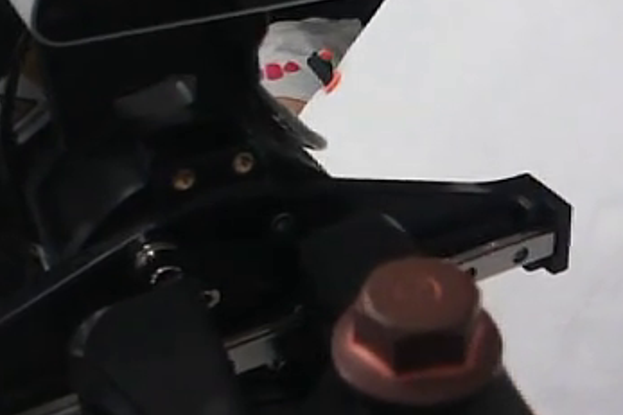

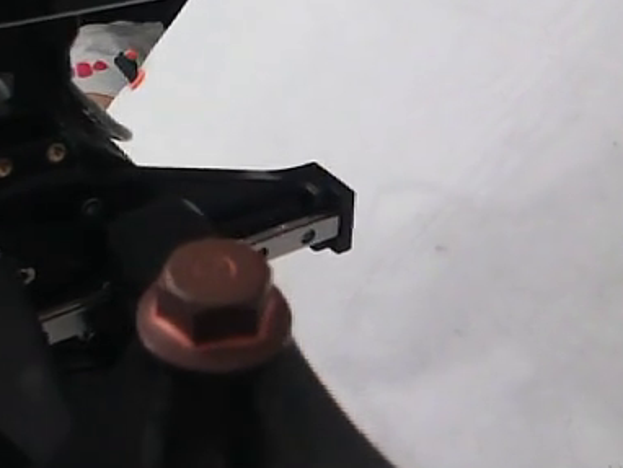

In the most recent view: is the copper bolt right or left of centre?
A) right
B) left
B)
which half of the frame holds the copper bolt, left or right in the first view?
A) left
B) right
B)
